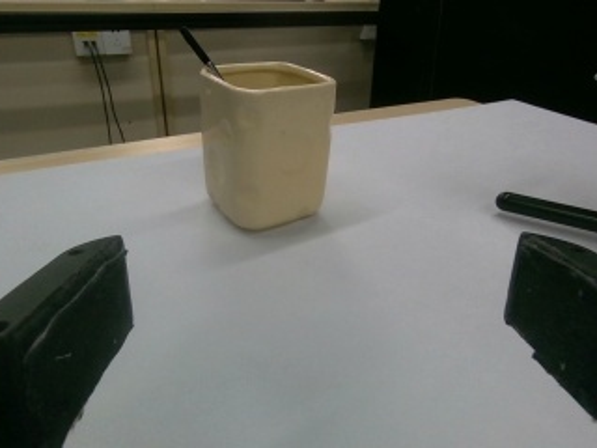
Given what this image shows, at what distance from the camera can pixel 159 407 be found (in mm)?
184

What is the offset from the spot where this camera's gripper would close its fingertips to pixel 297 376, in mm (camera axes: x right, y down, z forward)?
(-5, 69, 91)

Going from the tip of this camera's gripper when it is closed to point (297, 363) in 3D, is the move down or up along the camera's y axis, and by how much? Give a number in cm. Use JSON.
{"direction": "down", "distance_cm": 6.5}

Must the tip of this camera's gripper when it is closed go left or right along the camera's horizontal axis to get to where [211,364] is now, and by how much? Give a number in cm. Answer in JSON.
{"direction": "left", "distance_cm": 4.9}

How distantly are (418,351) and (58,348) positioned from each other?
19.9 centimetres

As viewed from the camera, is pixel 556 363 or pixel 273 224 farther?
pixel 273 224

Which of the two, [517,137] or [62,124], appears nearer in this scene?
[517,137]

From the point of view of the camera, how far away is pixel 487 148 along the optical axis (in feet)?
1.634

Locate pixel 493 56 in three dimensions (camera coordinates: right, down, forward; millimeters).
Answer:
(604, -519, 1282)

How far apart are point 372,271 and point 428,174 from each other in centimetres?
18.3

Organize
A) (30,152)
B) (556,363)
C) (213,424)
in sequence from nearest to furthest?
(556,363) < (213,424) < (30,152)

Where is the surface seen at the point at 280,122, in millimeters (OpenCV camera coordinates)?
(-12, -67, 267)

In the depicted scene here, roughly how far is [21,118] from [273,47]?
920 millimetres

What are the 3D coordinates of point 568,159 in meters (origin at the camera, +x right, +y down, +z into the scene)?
(0.311, -0.074, 0.480)

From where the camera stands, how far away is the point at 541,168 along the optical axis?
1.494ft

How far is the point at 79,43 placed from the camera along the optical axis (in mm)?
1186

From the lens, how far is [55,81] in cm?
120.1

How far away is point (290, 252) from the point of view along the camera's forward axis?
0.962 ft

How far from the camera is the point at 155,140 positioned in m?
0.516

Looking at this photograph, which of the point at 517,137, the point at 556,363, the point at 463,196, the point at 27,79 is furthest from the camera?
the point at 27,79

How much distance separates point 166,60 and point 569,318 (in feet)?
4.999

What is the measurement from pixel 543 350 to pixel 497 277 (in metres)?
0.222

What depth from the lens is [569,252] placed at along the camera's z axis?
3.13 inches

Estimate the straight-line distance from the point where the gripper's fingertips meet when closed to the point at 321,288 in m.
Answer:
0.153

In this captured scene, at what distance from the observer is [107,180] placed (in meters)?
0.369

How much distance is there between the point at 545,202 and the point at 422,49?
4.148 ft

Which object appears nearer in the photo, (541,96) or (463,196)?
(463,196)
